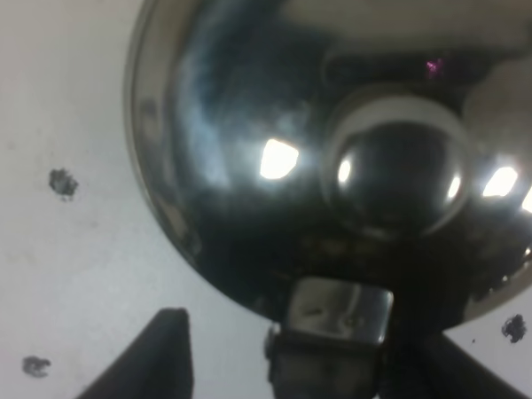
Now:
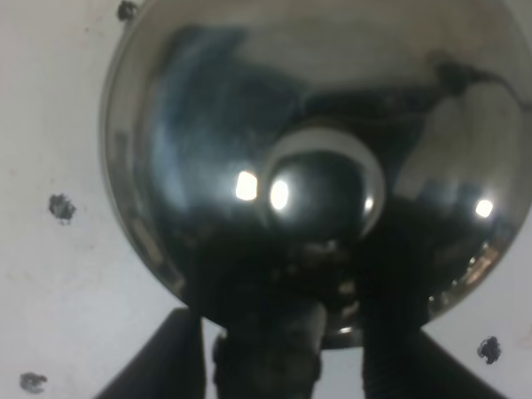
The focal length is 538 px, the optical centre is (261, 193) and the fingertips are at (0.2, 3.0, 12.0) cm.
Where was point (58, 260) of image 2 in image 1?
[61, 239]
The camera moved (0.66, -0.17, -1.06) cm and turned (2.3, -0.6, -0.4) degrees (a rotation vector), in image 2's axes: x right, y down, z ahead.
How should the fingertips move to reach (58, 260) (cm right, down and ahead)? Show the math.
Match in image 1: (61, 239)
Lens distortion: small
Without the rotation = (61, 239) rotated by (-2.3, 0.6, 0.4) degrees = (66, 259)
Parallax in x = 66 − 58 = 8 px, too small to triangulate
Depth by eye ≈ 19.6 cm
Right of the camera = (x − centre x) × depth / focal length = (58 − 261) × 19.6 / 538 = -7.4 cm
Down from the camera = (y − centre y) × depth / focal length = (260 − 193) × 19.6 / 538 = 2.4 cm
From the fingertips = (right, down, depth) − fingertips = (-7.4, 2.4, 19.6) − (0.2, 3.0, 12.0) = (-7.6, -0.6, 7.6) cm
Between the fingers? no
